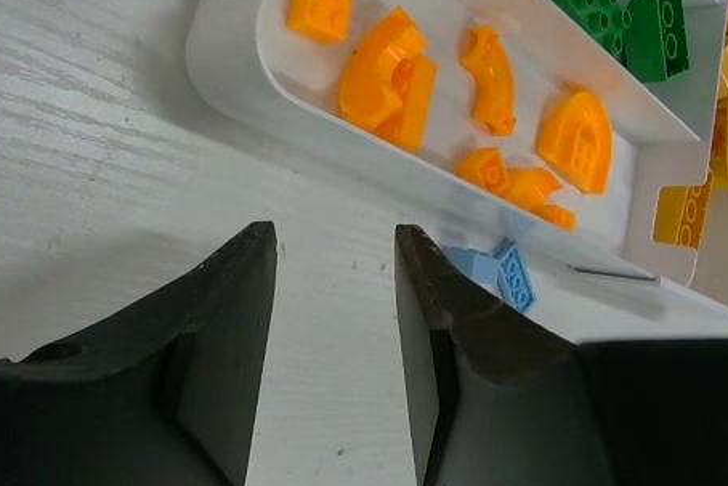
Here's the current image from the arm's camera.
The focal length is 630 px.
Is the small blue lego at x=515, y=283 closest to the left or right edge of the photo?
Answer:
Right
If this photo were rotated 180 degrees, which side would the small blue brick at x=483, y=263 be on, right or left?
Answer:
Left
